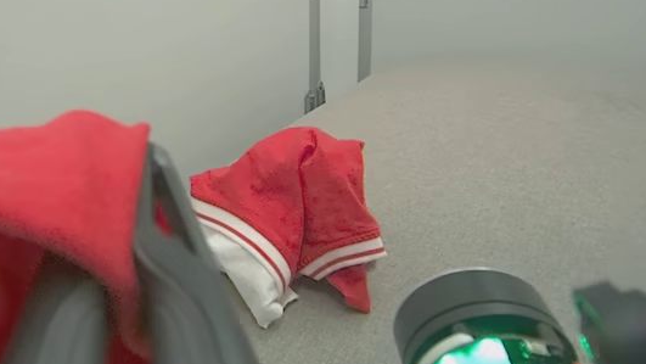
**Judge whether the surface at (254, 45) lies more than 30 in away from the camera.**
Yep

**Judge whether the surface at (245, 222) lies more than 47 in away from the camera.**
Nope

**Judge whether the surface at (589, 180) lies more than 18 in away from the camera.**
Yep

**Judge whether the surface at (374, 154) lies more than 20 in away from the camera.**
Yep

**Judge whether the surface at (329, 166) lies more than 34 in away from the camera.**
Nope

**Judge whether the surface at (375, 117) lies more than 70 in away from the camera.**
Nope

